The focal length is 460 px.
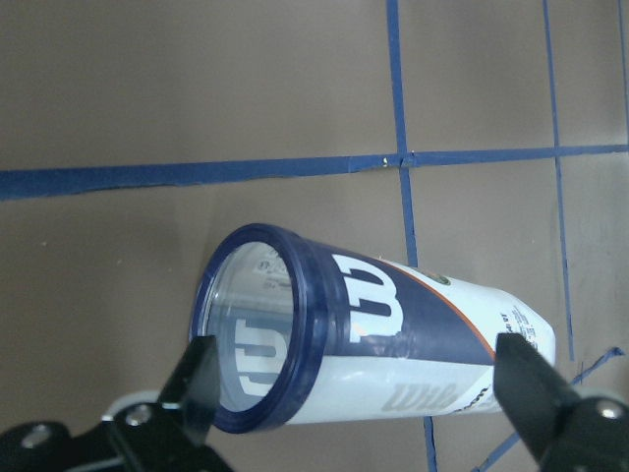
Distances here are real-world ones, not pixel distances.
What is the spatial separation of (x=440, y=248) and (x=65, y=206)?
0.785 ft

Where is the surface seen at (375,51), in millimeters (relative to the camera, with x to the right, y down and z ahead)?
(33, -114, 287)

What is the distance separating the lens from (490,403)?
23.9 centimetres

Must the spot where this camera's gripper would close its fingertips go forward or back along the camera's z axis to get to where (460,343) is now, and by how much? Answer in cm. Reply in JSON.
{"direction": "forward", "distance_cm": 4.7}

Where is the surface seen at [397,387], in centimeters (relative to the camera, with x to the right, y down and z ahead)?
(3.0, 6.1, 18.1)

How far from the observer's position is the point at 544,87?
44.2 centimetres

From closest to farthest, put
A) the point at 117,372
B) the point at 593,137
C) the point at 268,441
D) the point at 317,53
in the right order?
the point at 117,372, the point at 268,441, the point at 317,53, the point at 593,137

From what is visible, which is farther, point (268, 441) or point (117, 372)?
point (268, 441)

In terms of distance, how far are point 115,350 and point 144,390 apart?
0.022 metres

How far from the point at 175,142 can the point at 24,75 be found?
0.059 meters

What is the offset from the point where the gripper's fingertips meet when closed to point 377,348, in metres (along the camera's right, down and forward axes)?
(0.009, 0.003, 0.010)

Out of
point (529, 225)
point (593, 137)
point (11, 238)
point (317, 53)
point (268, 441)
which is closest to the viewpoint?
point (11, 238)

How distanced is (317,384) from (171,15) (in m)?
0.168

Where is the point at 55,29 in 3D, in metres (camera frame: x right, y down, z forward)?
(-0.100, -0.077, 0.172)

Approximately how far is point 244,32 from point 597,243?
47.6 centimetres

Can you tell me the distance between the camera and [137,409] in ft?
0.335

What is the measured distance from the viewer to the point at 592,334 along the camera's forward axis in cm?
51.2

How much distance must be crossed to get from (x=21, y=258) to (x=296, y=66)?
0.522ft

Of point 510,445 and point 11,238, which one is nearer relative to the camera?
point 11,238

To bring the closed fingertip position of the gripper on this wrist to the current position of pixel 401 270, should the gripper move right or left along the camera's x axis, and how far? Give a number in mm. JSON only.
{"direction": "right", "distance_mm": 24}

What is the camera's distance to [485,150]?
0.369 m

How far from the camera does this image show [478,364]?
217 mm

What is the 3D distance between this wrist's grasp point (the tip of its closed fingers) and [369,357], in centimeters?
1.1

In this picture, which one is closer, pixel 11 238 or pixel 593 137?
pixel 11 238

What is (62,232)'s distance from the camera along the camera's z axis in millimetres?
172

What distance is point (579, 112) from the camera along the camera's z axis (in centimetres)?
49.6

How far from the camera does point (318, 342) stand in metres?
0.150
